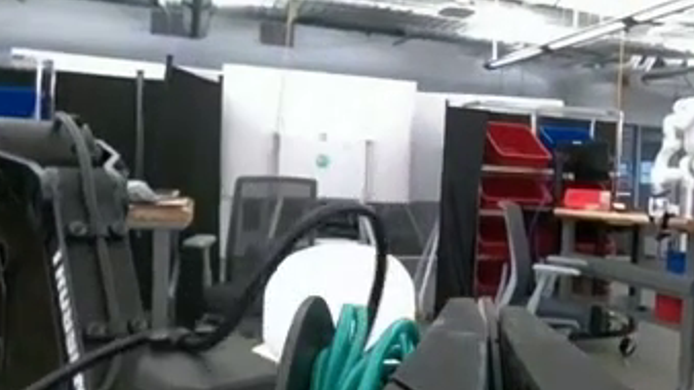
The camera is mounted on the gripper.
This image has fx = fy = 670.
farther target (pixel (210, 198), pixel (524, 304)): pixel (210, 198)
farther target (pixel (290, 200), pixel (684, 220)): pixel (290, 200)
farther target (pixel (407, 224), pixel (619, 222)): pixel (407, 224)
